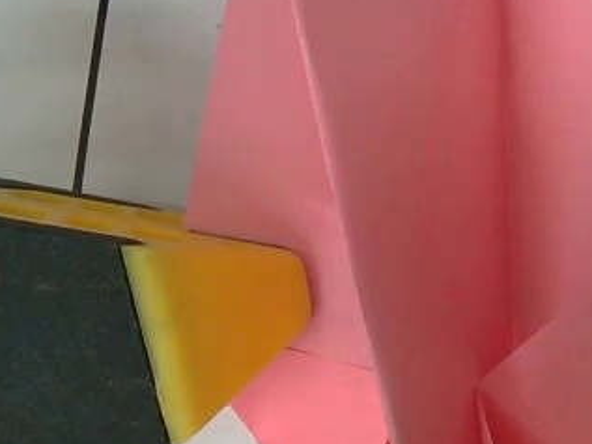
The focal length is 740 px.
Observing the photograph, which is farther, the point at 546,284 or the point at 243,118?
the point at 243,118

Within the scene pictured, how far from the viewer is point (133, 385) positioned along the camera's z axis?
0.12 metres

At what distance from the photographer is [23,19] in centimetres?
24.0

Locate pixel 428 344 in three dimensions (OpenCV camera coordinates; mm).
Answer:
(19, 18, 105)

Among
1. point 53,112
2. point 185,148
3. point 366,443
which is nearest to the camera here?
point 366,443

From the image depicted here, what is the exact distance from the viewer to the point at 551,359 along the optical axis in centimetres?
11.0

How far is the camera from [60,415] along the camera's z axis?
0.12 meters

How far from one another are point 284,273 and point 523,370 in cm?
5.2

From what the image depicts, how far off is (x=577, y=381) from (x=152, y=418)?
0.07 metres

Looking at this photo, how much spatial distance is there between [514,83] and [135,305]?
7.7cm

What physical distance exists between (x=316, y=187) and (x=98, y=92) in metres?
0.09

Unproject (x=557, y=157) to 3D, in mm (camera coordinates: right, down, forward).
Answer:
(46, -11, 128)

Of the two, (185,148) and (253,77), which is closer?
(253,77)

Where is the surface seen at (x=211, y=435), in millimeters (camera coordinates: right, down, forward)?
(-20, 50, 173)

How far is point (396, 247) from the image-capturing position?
0.341ft

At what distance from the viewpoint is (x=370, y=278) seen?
102 millimetres

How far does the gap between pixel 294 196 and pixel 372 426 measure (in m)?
0.05

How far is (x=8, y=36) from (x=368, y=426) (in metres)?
0.17

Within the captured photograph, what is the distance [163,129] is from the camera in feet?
0.65

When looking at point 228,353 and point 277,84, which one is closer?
point 228,353

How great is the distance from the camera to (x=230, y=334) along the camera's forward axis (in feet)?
0.43

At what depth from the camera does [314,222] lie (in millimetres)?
148

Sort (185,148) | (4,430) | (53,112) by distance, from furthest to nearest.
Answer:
1. (53,112)
2. (185,148)
3. (4,430)
